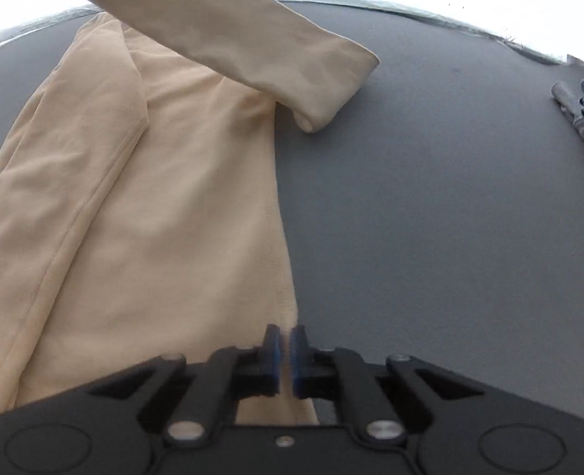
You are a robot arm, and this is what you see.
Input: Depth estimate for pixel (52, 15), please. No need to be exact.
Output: Close to 0.40 m.
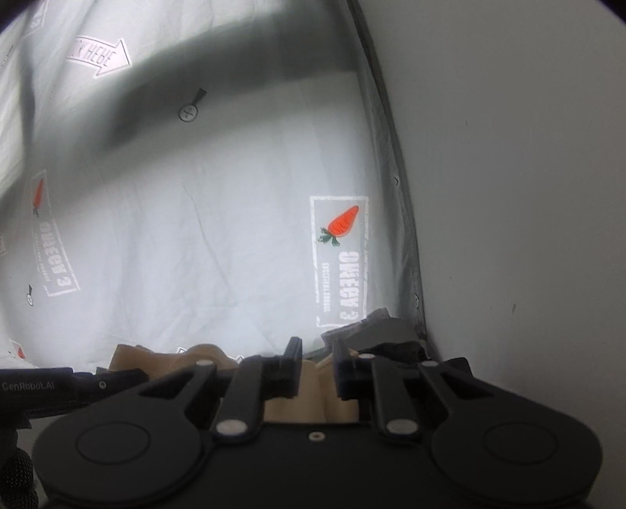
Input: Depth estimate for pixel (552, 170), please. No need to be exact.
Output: Close to 0.10 m.
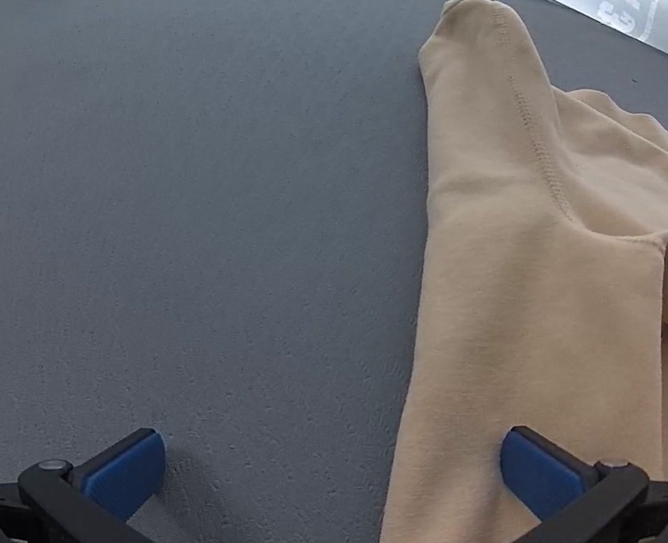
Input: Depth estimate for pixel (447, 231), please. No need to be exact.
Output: Close to 0.17 m.
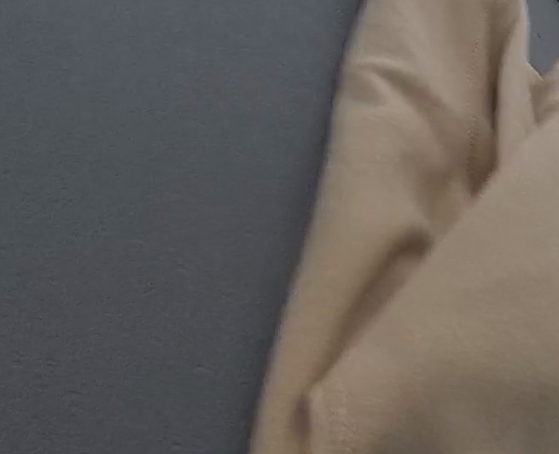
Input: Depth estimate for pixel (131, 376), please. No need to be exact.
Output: Close to 0.13 m.
